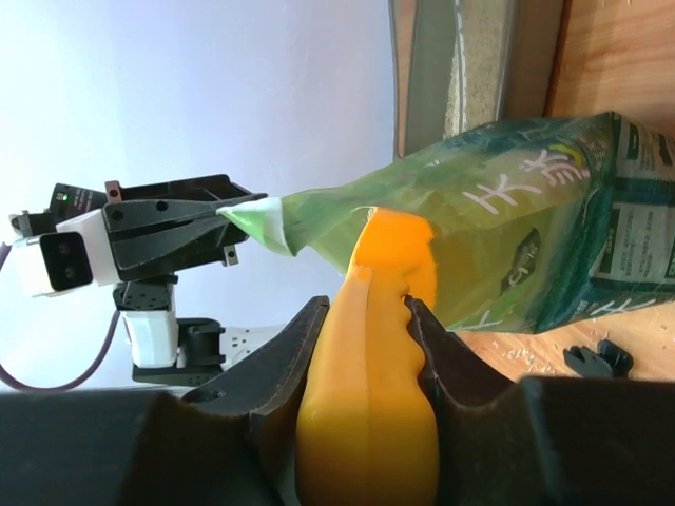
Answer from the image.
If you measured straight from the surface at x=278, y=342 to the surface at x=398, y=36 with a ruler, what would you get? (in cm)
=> approx 59.1 centimeters
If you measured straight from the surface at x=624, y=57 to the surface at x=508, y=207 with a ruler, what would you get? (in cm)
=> approx 23.3 centimeters
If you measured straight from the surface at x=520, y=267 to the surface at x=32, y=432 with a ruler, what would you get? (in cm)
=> approx 21.9 centimeters
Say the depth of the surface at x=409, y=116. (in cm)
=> Estimated at 64.5 centimeters.
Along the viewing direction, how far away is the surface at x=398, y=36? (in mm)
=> I'd say 596 millimeters.
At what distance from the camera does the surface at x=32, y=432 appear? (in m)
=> Its depth is about 0.034 meters.
